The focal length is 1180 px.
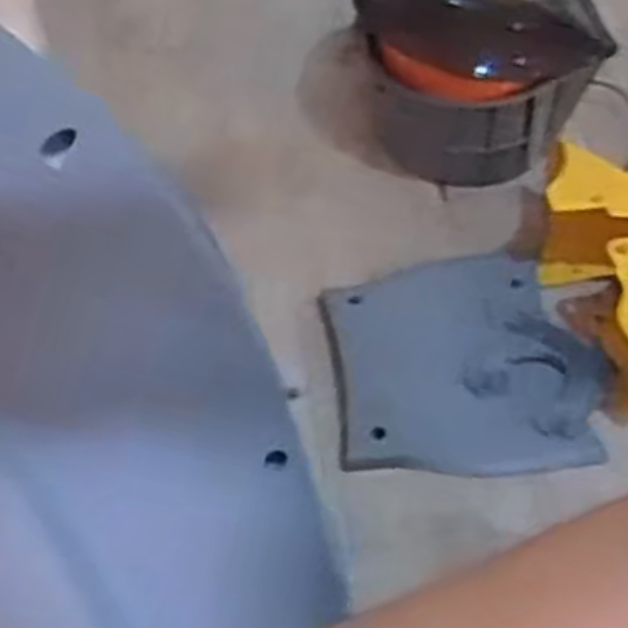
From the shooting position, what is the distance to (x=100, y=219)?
0.448 metres

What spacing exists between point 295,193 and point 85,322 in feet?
3.292

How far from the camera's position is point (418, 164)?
1.463m

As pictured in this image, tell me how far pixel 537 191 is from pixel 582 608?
45.01 inches

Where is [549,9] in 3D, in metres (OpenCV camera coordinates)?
(0.289, -0.373, 1.456)

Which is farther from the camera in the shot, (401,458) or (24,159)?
(401,458)

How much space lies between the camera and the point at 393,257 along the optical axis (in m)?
1.437

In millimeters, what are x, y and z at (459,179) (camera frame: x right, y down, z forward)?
(181, -166, 1467)

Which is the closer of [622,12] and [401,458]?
[401,458]

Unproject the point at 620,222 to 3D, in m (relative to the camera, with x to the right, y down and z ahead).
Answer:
(0.338, -0.101, 1.296)

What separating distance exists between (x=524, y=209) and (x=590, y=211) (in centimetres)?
14.1

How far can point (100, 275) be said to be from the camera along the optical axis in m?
0.470

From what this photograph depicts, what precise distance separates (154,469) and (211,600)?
0.327 feet

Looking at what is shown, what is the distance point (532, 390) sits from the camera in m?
1.214

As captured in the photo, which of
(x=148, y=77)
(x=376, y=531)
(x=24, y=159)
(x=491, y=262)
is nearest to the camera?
(x=24, y=159)

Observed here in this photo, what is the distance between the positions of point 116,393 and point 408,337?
0.777 metres

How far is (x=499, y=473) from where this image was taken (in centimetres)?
116.2

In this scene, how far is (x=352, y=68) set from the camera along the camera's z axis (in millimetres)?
1657

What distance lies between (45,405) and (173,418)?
0.063 metres

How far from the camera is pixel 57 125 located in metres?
0.403

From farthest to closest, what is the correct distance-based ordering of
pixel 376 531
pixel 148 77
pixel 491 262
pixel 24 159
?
pixel 148 77, pixel 491 262, pixel 376 531, pixel 24 159

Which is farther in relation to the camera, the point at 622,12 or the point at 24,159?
the point at 622,12

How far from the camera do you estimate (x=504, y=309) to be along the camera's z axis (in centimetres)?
129.0
